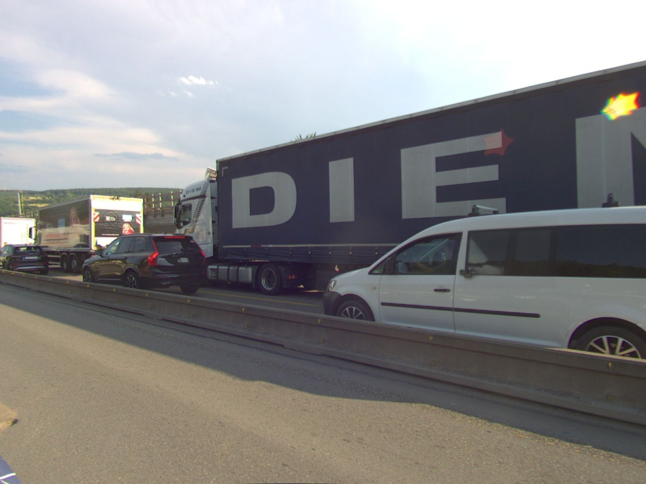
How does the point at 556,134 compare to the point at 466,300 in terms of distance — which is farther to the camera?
the point at 556,134

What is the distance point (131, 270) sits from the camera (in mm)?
10296

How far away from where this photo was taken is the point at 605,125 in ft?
21.7

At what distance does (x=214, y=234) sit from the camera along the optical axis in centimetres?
1275

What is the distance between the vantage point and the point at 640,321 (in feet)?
13.0

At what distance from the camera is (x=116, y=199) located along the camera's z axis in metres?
18.9

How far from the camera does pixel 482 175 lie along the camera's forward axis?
776cm

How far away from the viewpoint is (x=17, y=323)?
7395 mm

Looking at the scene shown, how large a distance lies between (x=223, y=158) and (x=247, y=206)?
1.81 m

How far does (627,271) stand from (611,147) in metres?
3.44

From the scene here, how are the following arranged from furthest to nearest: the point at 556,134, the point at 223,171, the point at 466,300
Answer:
1. the point at 223,171
2. the point at 556,134
3. the point at 466,300

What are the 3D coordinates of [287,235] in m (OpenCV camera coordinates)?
(-0.97, -0.17, 10.63)

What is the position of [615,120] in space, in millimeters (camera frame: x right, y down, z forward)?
(4491, -1830, 6572)

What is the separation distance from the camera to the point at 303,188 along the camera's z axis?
10322 mm

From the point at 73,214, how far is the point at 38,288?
871cm

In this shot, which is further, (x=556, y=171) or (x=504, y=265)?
(x=556, y=171)

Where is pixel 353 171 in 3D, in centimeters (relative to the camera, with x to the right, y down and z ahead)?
(69, -160, 945)

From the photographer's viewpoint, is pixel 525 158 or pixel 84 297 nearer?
pixel 525 158

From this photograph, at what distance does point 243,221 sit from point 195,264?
6.85 ft

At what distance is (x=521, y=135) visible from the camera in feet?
24.1

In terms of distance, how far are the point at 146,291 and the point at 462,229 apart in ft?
20.2

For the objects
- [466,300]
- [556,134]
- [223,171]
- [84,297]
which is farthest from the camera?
[223,171]

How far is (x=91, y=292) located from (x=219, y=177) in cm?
488
